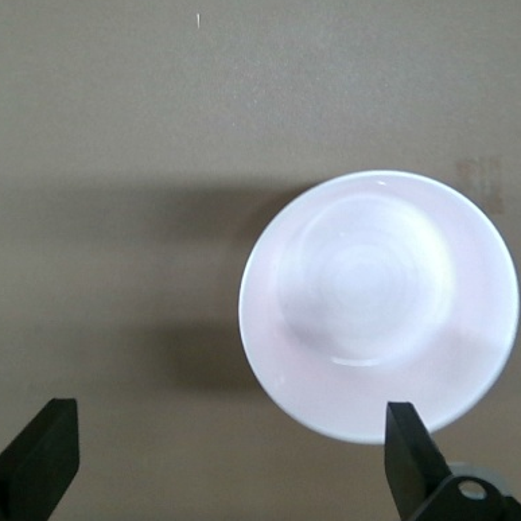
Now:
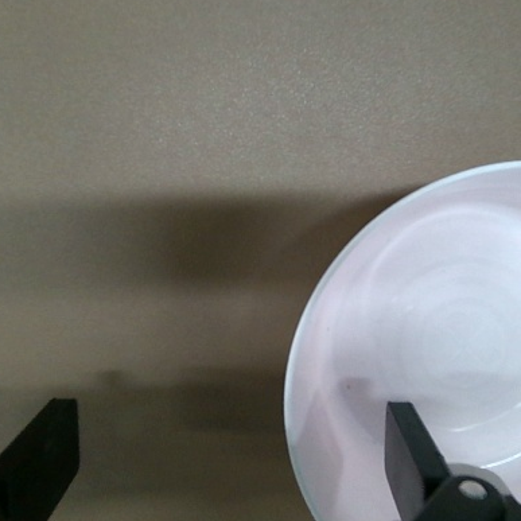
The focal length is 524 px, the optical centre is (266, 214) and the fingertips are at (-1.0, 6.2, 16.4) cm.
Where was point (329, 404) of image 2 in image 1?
[273, 318]
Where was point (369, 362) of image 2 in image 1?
[300, 292]
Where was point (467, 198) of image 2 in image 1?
[368, 189]
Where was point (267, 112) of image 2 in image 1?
[244, 124]
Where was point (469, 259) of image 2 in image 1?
[368, 228]
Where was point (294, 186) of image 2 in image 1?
[258, 173]
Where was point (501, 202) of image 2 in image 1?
[390, 193]
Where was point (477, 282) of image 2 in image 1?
[373, 243]
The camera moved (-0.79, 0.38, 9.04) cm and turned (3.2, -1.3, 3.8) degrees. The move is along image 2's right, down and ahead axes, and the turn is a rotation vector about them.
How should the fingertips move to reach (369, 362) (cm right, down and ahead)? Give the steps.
Same point in image 1: (300, 292)
Lens distortion: small
With the camera's turn undone = (300, 292) rotated by (-3.2, 1.3, -3.8) degrees = (318, 319)
Shift in x = 318 - 369 = -51 px
Pixels from centre = 318 - 266 = 52 px
Depth = (focal length * move right - pixels from centre * move ahead) / shift = (524 * (-0.79) - 52 * 9.04) / (-51) = (-413.96 - 470.08) / (-51) = -884.04 / (-51) = 17.3 cm
Right of the camera = (x - centre x) * depth / focal length = (369 - 266) * 17.3 / 524 = 3.4 cm
Down from the camera = (y - centre y) * depth / focal length = (362 - 214) * 17.3 / 524 = 4.9 cm
From the fingertips = (right, down, depth) - fingertips = (3.4, 4.9, 17.3) - (-1.0, 6.2, 16.4) = (4.4, -1.3, 0.9) cm
Between the fingers? maybe
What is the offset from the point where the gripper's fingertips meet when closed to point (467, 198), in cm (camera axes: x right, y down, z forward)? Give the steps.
Same point in image 1: (368, 189)
Lens distortion: small
With the camera's turn undone = (368, 189) rotated by (-3.2, 1.3, -3.8) degrees = (379, 211)
Shift in x = 379 - 467 = -88 px
Pixels from centre = 379 - 266 = 113 px
Depth = (focal length * move right - pixels from centre * move ahead) / shift = (524 * (-0.79) - 113 * 9.04) / (-88) = (-413.96 - 1021.52) / (-88) = -1435.48 / (-88) = 16.3 cm
Right of the camera = (x - centre x) * depth / focal length = (467 - 266) * 16.3 / 524 = 6.3 cm
Down from the camera = (y - centre y) * depth / focal length = (198 - 214) * 16.3 / 524 = -0.5 cm
From the fingertips = (right, down, depth) - fingertips = (6.3, -0.5, 16.3) - (-1.0, 6.2, 16.4) = (7.3, -6.7, -0.1) cm
Between the fingers? no
